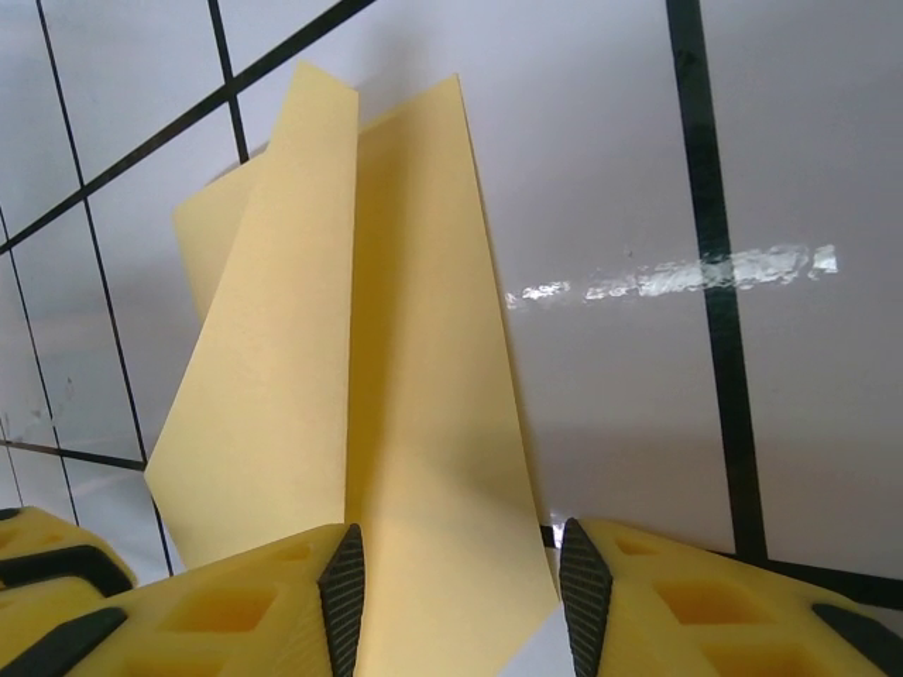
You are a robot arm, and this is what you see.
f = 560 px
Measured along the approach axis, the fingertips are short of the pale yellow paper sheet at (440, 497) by 2 centimetres.
